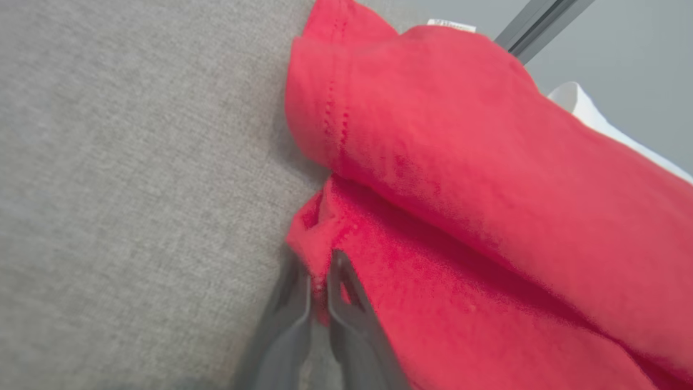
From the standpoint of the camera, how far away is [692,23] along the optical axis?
0.509m

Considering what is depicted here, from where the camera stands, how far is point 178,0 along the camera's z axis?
119mm

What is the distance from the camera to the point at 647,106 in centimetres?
61.4

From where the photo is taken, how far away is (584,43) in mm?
565

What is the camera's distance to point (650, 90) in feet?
1.943

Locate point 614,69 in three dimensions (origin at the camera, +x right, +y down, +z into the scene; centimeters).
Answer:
(42.1, -19.6, 58.3)

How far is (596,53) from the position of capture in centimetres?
57.0

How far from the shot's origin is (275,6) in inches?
5.52

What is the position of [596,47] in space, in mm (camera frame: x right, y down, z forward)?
(377, -222, 564)

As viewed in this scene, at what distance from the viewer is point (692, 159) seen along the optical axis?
2.188 ft

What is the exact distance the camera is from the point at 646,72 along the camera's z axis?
573 mm
